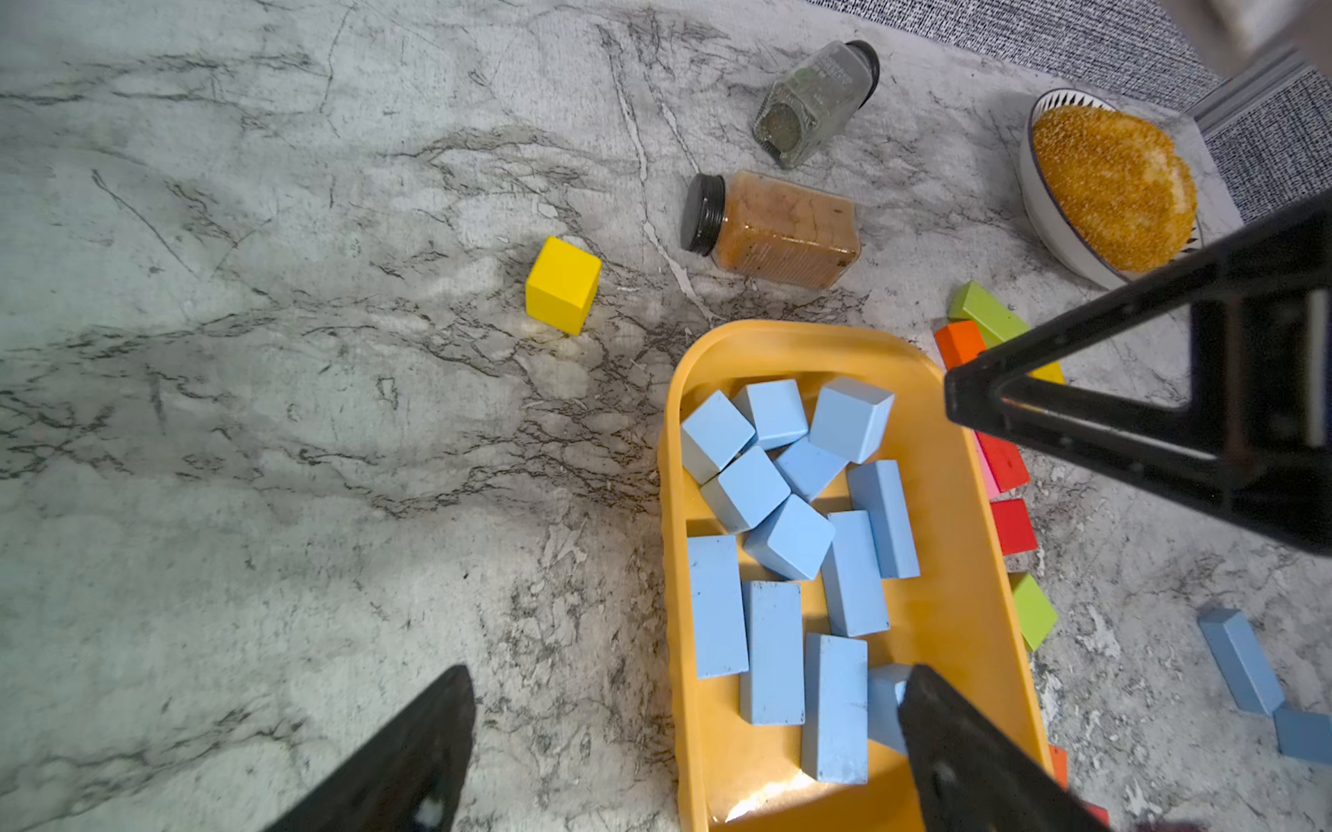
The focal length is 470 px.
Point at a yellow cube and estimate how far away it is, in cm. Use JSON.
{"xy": [562, 281], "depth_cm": 23.1}
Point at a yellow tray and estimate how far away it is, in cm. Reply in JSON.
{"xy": [746, 787], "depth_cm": 21.8}
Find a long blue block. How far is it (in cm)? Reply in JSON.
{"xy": [1223, 636], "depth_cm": 32.9}
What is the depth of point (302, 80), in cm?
24.7
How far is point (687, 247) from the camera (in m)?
0.279
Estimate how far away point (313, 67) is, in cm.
25.1
